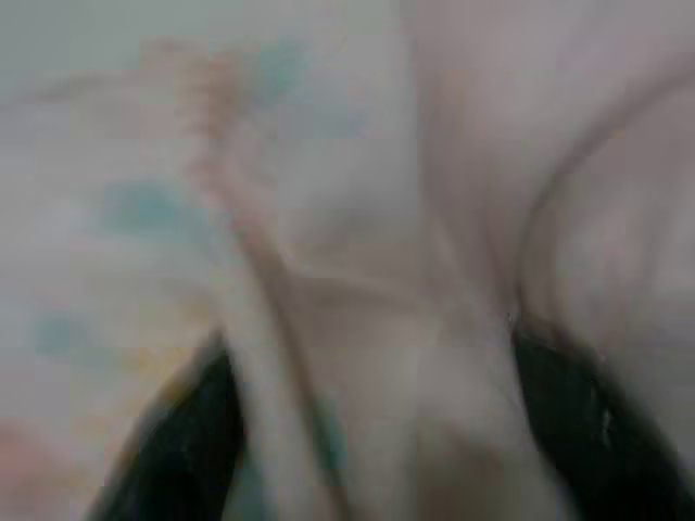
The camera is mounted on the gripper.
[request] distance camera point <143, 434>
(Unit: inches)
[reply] ~2.7 inches
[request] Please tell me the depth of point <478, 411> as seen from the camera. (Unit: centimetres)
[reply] ~9.4 centimetres
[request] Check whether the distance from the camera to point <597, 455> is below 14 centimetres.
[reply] Yes
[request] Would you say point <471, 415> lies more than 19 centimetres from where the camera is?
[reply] No
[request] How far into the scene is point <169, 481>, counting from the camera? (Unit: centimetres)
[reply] ~7.2 centimetres
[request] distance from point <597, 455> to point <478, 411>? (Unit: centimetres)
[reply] ~2.4 centimetres
